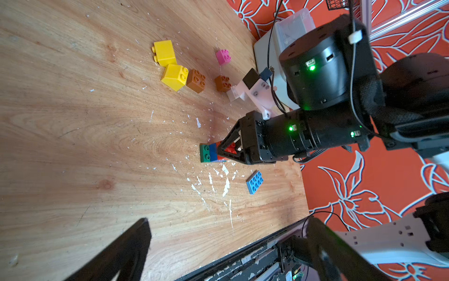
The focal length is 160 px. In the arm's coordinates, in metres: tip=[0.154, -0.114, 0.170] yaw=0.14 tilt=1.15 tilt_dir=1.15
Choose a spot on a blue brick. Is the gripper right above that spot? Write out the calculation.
Blue brick: pixel (255, 180)
Going straight down, the gripper lands at: (126, 217)
Offset right in the picture ≈ 0.282 m
Offset up in the picture ≈ 0.071 m
Picture right, in the arm's axes = (cos(yaw), sin(yaw)) = (cos(0.14), sin(0.14)) = (0.990, 0.140)
Picture up, in the arm's axes = (-sin(yaw), cos(yaw)) = (-0.140, 0.990)
Move = offset right · picture right + offset up · picture up = 0.282 · (0.990, 0.140) + 0.071 · (-0.140, 0.990) = (0.269, 0.110) m
Target = tip + move = (0.154, -0.114) + (0.269, 0.110) = (0.423, -0.004) m
Distance to move = √(0.269² + 0.110²) = 0.291 m
Lined up (within 0.02 m)? 0.291 ≥ 0.02, so no
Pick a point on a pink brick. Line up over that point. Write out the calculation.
Pink brick: pixel (223, 57)
Going straight down, the gripper lands at: (126, 217)
Offset right in the picture ≈ 0.144 m
Offset up in the picture ≈ 0.353 m
Picture right, in the arm's axes = (cos(yaw), sin(yaw)) = (cos(0.14), sin(0.14)) = (0.990, 0.140)
Picture up, in the arm's axes = (-sin(yaw), cos(yaw)) = (-0.140, 0.990)
Move = offset right · picture right + offset up · picture up = 0.144 · (0.990, 0.140) + 0.353 · (-0.140, 0.990) = (0.093, 0.370) m
Target = tip + move = (0.154, -0.114) + (0.093, 0.370) = (0.247, 0.256) m
Distance to move = √(0.093² + 0.370²) = 0.382 m
Lined up already (within 0.02 m)? 0.382 ≥ 0.02, so no
